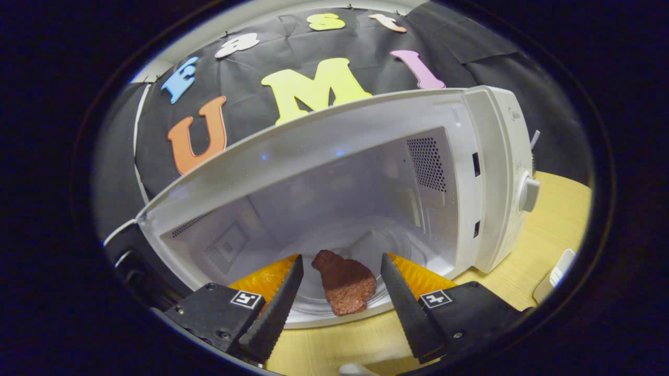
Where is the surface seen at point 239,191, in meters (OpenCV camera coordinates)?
(-0.055, -0.001, 0.083)

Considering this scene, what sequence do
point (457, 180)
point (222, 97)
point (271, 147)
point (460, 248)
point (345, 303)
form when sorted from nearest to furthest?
point (271, 147), point (457, 180), point (460, 248), point (345, 303), point (222, 97)

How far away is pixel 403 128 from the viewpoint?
8.3cm

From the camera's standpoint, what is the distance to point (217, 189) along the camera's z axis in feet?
0.265

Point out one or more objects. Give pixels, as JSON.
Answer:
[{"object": "glass turntable", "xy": [387, 245]}, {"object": "food", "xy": [345, 284]}]

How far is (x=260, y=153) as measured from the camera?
7.8 cm

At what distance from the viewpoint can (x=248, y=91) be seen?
0.453 m

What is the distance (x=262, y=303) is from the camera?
0.064m

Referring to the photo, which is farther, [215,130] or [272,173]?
[215,130]

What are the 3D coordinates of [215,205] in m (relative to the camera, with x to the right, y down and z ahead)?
(-0.075, 0.009, 0.083)

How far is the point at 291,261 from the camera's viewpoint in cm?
13.0

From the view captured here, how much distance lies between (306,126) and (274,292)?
110 millimetres

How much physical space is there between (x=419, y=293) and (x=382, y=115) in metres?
0.117

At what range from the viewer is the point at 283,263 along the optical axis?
0.125m

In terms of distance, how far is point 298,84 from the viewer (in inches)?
19.17

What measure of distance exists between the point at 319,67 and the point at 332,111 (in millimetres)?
665

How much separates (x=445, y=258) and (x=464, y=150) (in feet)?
0.489

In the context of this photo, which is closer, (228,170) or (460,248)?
(228,170)
